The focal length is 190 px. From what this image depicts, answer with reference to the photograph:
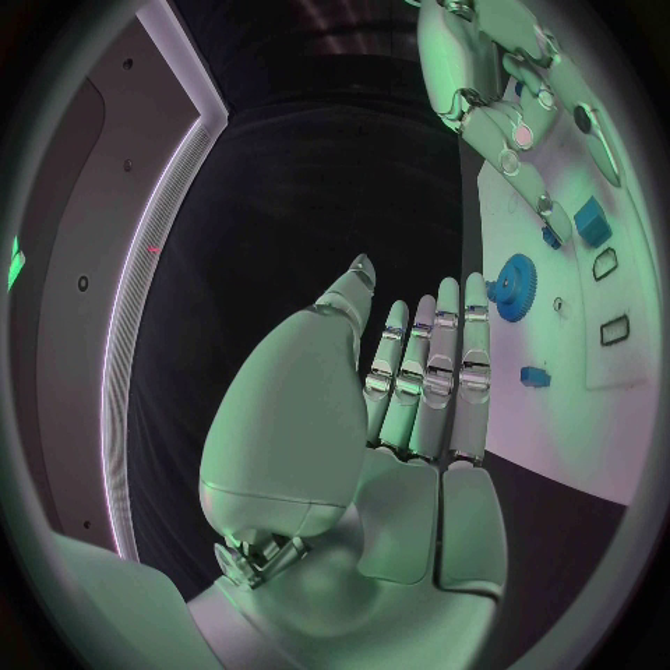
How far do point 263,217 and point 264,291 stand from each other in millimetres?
265

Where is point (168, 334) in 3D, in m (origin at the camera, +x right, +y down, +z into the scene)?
(-0.802, -0.003, 0.680)

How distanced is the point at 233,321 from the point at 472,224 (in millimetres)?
747

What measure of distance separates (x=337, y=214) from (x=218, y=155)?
905mm

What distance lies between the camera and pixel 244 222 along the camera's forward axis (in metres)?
0.684

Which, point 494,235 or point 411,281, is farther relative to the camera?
point 411,281

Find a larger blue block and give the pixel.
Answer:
[592,218]

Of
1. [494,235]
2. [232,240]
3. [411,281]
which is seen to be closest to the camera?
[494,235]

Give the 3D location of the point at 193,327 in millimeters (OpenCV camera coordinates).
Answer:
(-610, -26, 662)

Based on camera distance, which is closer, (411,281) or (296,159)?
(411,281)

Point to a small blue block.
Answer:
(536, 374)

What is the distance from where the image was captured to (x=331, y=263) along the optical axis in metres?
0.601

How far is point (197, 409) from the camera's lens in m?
0.620

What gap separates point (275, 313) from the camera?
0.611 metres

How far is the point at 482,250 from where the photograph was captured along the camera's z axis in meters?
0.256

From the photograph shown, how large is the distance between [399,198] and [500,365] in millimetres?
597

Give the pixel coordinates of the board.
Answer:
(614, 419)

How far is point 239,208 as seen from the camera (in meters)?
0.702

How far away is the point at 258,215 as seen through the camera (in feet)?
2.221

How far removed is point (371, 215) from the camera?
0.602m
